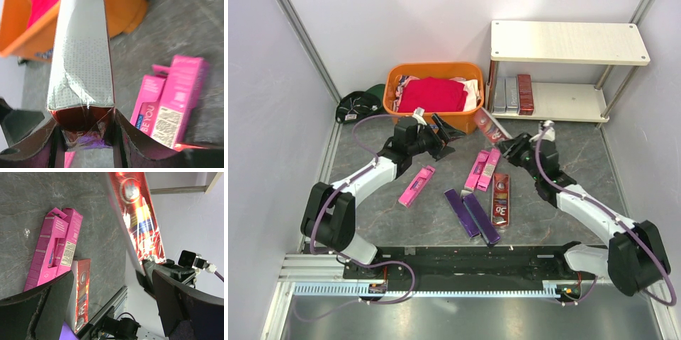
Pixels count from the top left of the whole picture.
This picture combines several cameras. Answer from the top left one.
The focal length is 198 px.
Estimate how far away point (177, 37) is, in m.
0.314
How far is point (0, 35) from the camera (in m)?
0.525
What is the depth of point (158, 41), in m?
0.341
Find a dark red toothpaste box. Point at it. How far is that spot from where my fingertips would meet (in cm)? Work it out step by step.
Where the fingertips would meet: pixel (90, 112), depth ≈ 14.9 cm
Dark red toothpaste box: pixel (80, 54), depth ≈ 12.3 cm
Forward = object depth − fingertip depth = 12.3 − 14.9 = -2.6 cm
Right of the fingertips ≈ -0.6 cm
Down from the fingertips ≈ -4.0 cm
Distance = √(forward² + right² + down²) = √((-2.6)² + (-0.6)² + (-4.0)²) = 4.8 cm
